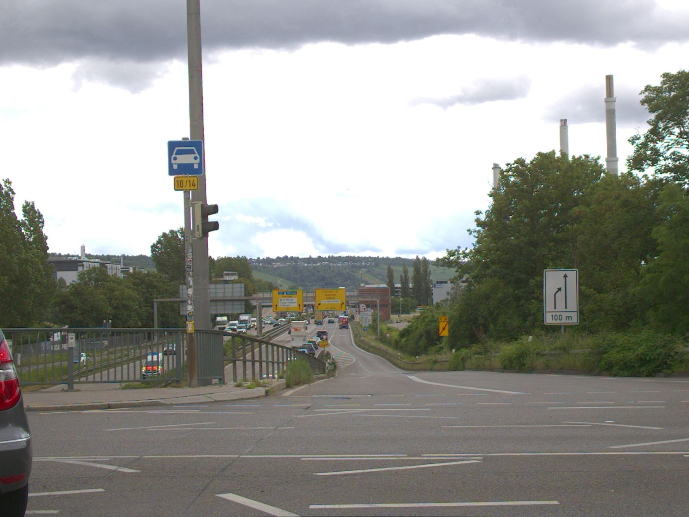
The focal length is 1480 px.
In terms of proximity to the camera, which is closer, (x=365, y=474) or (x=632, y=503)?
(x=632, y=503)

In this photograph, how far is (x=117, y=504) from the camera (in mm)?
9331

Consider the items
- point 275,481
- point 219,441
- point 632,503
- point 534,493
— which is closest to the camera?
point 632,503

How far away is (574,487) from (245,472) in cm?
250

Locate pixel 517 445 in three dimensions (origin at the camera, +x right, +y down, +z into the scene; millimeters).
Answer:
(1526, 1632, 12981)

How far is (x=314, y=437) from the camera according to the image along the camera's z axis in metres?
14.1

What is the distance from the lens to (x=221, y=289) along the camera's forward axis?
27763 millimetres

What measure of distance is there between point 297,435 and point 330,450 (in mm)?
1754

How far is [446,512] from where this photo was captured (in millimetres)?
8760

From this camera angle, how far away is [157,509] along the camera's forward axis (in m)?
9.08

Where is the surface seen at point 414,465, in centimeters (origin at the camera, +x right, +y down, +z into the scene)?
(54, 157, 1132)

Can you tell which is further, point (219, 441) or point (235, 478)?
point (219, 441)

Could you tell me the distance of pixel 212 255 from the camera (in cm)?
2770

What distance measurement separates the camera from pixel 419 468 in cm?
1112

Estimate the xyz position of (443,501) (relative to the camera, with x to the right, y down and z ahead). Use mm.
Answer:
(614, 1492, 9118)

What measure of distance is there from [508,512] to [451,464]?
262 centimetres

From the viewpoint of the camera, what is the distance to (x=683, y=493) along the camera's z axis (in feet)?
30.9

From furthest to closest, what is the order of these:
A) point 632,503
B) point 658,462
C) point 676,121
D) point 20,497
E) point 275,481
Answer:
point 676,121 > point 658,462 > point 275,481 > point 632,503 > point 20,497

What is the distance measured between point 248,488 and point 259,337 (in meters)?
22.4

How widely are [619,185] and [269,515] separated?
7237 centimetres

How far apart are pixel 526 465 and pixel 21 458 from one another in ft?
16.0

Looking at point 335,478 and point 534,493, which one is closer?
point 534,493

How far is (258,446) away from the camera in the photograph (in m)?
13.1
